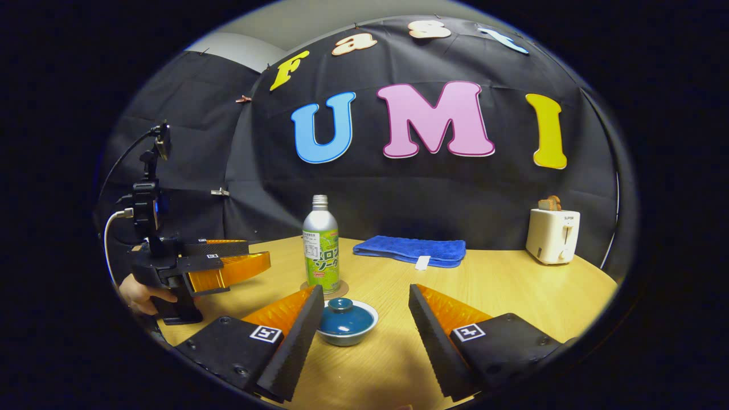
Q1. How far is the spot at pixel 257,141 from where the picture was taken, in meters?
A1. 1.055 meters

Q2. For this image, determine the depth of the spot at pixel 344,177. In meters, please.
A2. 0.756 meters

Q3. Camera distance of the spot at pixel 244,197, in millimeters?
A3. 984 millimeters

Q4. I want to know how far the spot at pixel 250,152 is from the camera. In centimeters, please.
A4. 100.7 centimeters

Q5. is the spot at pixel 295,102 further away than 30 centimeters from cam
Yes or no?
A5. yes

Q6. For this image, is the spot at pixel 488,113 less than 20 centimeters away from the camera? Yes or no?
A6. no

